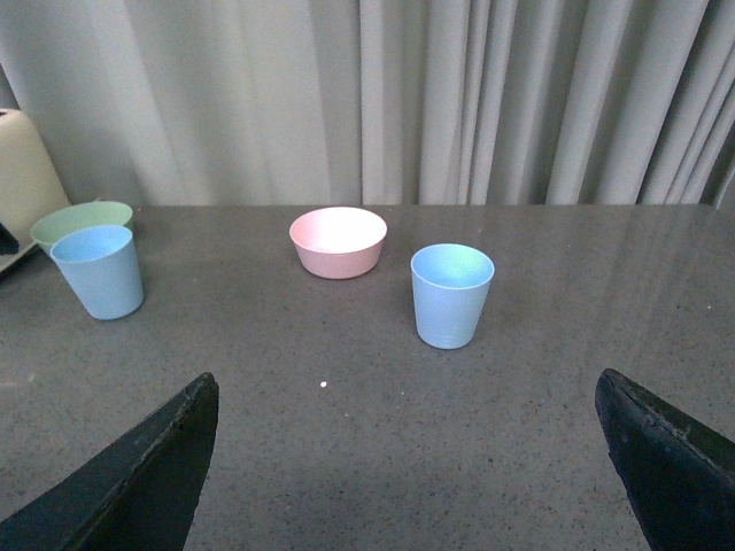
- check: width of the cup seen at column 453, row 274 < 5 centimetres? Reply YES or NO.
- NO
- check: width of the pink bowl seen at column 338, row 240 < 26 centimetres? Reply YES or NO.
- YES
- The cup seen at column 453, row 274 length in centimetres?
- 10.6 centimetres
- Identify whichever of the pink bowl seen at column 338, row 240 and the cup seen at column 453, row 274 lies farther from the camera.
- the pink bowl
